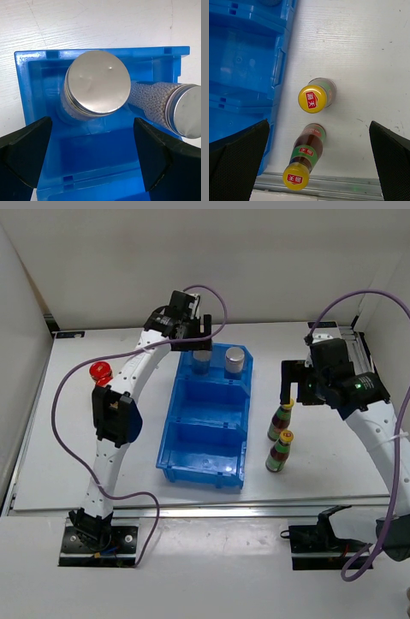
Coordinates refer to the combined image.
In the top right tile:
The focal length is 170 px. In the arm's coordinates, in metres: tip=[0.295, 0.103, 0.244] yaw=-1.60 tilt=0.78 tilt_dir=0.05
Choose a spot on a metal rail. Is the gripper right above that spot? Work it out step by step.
Metal rail: pixel (360, 185)
Going straight down, the gripper lands at: (331, 101)
Error right in the picture ~ 0.074 m
Error up in the picture ~ -0.207 m
Picture right, in the arm's axes = (cos(yaw), sin(yaw)) = (cos(-1.60), sin(-1.60)) = (-0.029, -1.000)
Picture up, in the arm's axes = (-sin(yaw), cos(yaw)) = (1.000, -0.029)
Move = error right * picture right + error up * picture up = 0.074 * (-0.029, -1.000) + (-0.207) * (1.000, -0.029) = (-0.209, -0.068) m
Target = tip + move = (0.295, 0.103) + (-0.209, -0.068) = (0.086, 0.035) m
Distance to move = sqrt((-0.209)**2 + (-0.068)**2) = 0.220 m
Lined up (within 0.02 m)? 0.220 >= 0.02, so no
